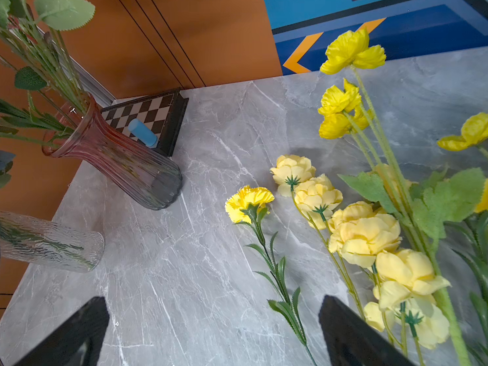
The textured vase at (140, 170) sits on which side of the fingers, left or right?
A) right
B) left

B

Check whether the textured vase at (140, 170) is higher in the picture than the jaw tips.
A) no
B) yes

B

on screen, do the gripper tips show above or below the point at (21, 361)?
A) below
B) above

B

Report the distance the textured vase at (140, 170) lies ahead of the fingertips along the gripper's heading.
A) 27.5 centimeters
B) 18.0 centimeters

A

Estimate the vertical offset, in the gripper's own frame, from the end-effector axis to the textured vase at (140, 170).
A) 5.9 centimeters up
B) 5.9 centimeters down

B

